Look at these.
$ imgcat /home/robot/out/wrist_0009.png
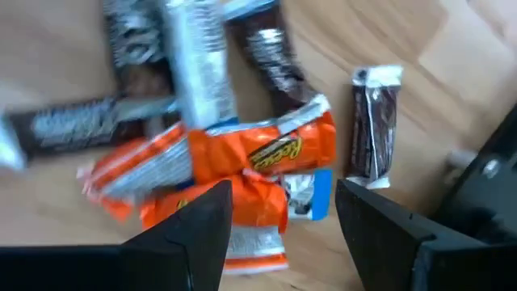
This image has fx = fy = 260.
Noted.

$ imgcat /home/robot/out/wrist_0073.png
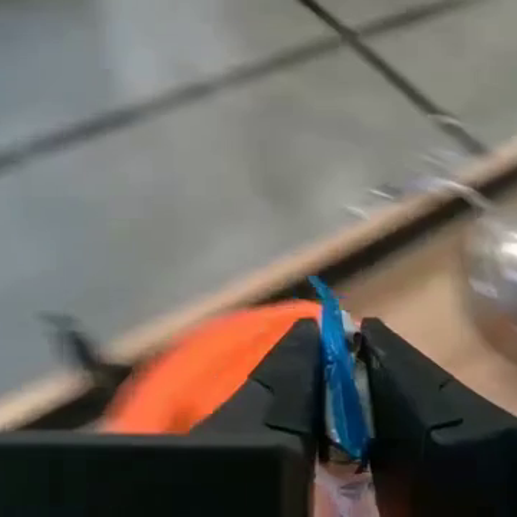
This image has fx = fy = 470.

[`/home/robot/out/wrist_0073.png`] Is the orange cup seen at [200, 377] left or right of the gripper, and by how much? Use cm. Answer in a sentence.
Lining my fingers up with the orange cup seen at [200, 377] takes a sideways move of 5.7 centimetres left.
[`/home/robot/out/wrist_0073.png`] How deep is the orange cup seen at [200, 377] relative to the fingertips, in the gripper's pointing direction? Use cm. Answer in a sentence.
Moving straight along its axis, the tool tip reaches the level of the orange cup seen at [200, 377] after 9.9 centimetres.
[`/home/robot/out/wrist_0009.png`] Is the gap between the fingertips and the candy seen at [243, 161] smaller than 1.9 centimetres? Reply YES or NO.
NO.
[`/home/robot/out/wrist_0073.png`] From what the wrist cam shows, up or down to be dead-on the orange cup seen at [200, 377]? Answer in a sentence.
In the camera picture, the jaws need to travel toward the orange cup seen at [200, 377] by going down.
